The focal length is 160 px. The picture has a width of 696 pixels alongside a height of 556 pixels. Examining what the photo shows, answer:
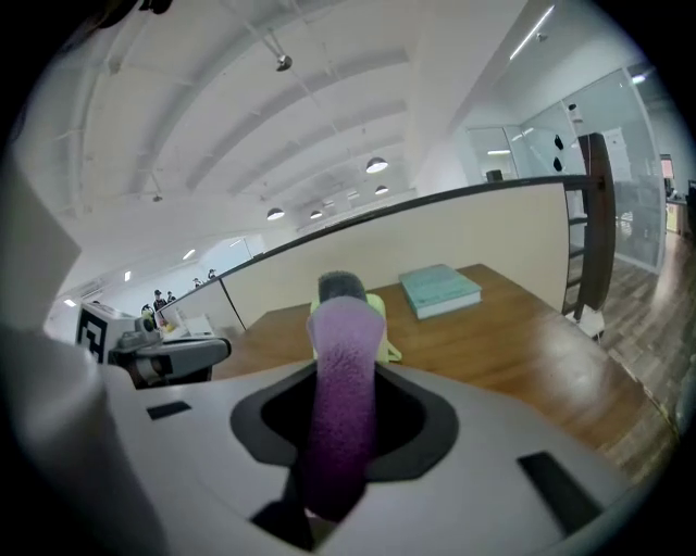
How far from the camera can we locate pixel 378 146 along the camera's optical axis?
12.077 ft

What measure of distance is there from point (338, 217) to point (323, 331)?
20.135 feet

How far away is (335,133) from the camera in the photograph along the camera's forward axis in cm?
297.5

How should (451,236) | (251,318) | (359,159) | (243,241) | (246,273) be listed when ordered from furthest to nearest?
(243,241)
(359,159)
(251,318)
(246,273)
(451,236)

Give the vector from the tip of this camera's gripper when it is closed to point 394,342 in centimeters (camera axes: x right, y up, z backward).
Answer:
(9.9, -8.0, -21.9)

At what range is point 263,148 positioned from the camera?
9.126 feet

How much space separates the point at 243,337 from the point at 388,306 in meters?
0.60

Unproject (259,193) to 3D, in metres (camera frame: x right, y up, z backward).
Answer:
(-2.774, 2.624, -4.278)

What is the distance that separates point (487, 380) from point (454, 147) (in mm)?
3595

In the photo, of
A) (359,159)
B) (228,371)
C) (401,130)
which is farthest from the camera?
(359,159)

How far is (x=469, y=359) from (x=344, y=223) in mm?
549

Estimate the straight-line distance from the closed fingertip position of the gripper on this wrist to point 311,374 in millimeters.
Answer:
32

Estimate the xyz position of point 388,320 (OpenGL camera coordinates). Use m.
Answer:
(0.098, -0.106, -0.405)

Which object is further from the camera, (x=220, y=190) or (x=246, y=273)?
(x=220, y=190)

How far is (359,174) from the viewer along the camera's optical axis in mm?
4883

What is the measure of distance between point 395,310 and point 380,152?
5103 millimetres

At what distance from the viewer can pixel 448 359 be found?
231 mm

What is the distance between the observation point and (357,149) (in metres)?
3.67

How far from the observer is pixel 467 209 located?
0.47m

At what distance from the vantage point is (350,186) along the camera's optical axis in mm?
5307

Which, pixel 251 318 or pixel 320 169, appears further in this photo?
pixel 320 169

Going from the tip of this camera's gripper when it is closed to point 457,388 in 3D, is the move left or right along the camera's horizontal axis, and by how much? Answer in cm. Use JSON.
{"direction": "right", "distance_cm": 5.7}

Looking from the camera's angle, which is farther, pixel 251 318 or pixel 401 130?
pixel 401 130

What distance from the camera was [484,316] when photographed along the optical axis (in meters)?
0.28

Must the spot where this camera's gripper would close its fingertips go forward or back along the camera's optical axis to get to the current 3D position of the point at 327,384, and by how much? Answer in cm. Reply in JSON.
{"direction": "back", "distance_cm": 3.5}

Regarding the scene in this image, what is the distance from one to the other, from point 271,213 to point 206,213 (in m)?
1.87

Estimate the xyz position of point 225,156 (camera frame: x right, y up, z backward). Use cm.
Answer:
(-266.0, 262.6, -248.6)
